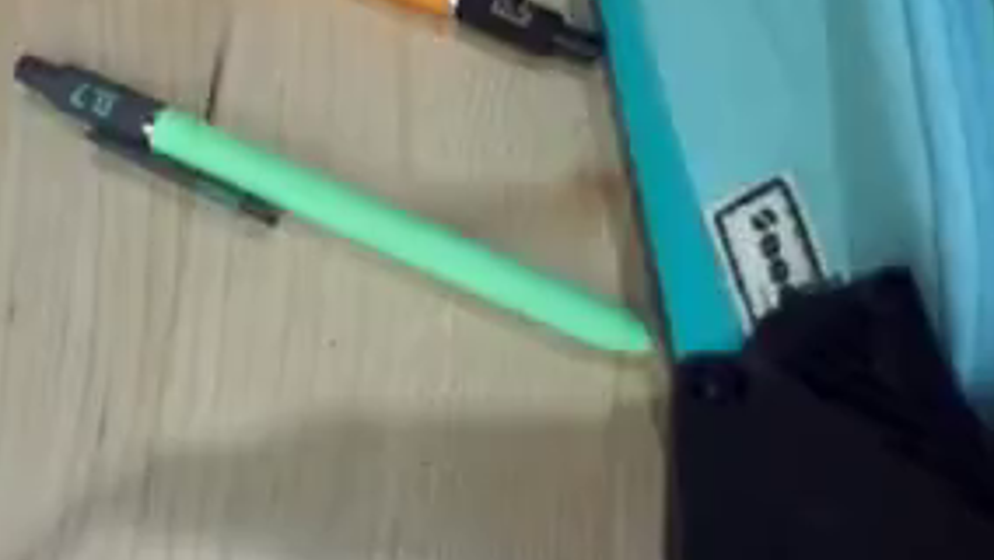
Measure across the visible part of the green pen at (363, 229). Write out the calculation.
Actual span: about 14.5 cm
Opposite edges: (16, 75), (643, 353)
Apparent span = sqrt((643 - 16)^2 + (353 - 75)^2) = 686 px
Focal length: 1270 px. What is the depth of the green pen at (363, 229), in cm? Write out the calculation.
Distance = focal length * actual span / apparent span = 1270 * 14.5 / 686 = 26.8 cm
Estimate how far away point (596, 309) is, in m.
0.259
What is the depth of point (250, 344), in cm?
26.2
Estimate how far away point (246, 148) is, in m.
0.265
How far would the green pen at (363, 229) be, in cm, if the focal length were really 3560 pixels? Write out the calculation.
Distance = focal length * actual span / apparent span = 3560 * 14.5 / 686 = 75.2 cm
